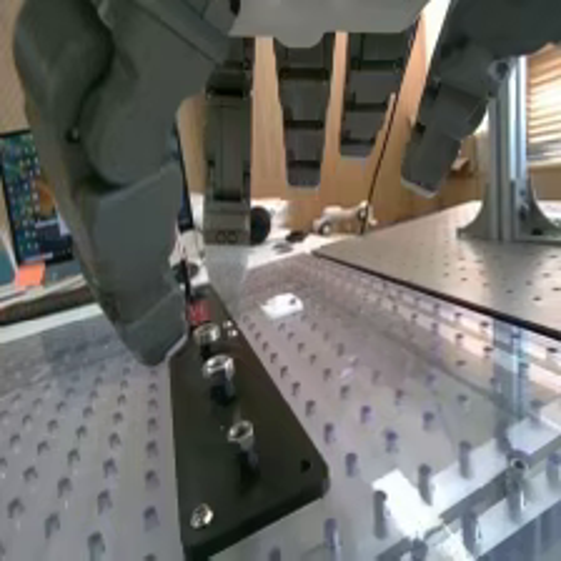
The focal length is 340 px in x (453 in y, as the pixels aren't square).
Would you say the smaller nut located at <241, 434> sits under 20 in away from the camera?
yes
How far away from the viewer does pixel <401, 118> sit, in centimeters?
approx. 328 cm
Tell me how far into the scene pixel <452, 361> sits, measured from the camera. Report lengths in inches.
approx. 9 in
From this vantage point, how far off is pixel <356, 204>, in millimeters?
approx. 3163 mm
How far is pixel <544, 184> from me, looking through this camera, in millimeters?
approx. 2435 mm
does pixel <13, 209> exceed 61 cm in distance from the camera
yes
